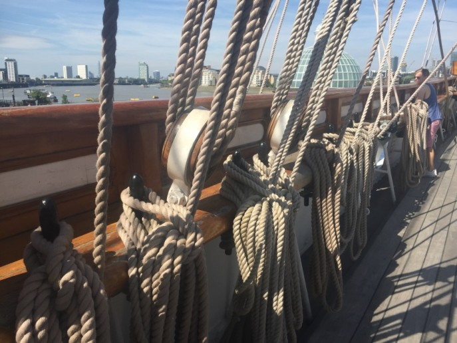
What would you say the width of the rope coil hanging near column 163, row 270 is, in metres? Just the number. 0.18
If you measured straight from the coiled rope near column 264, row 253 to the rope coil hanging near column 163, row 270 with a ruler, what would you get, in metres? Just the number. 0.38
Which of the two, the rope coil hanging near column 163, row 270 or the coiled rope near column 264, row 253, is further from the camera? coiled rope
